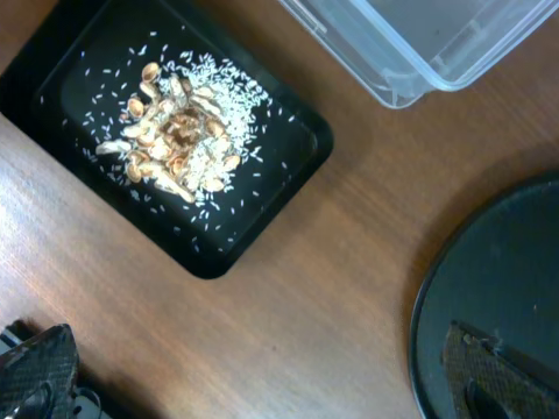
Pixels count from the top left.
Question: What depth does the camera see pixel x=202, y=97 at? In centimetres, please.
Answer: It's 36.7cm away.

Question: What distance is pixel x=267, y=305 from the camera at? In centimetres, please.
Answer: 39.5cm.

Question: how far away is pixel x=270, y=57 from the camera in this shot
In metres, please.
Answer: It's 0.371m away.

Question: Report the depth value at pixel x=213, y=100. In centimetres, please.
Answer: 36.8cm, roughly.

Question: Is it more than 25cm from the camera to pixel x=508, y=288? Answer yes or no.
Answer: yes

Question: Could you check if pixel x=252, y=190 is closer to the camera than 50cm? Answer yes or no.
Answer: yes

